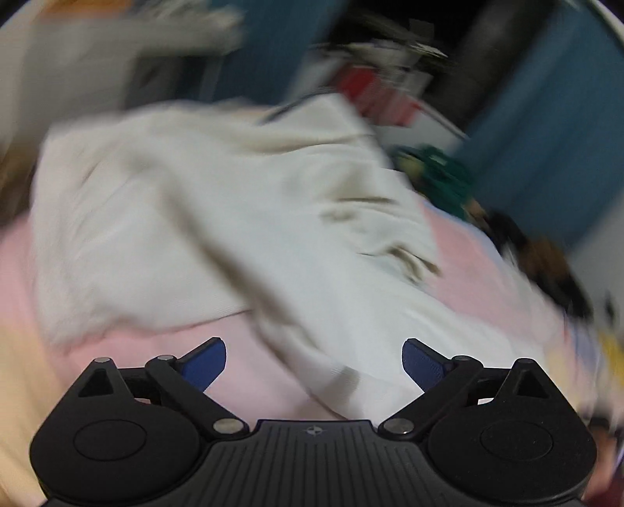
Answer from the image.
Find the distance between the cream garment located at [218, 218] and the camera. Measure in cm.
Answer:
23.8 centimetres.
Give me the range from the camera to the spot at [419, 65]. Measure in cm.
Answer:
104.4 centimetres.
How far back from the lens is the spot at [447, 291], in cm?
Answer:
46.8 centimetres.
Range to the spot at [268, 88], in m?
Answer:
1.705 metres.
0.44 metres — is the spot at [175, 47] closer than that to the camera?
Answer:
Nope.
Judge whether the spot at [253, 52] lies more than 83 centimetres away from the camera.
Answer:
Yep.
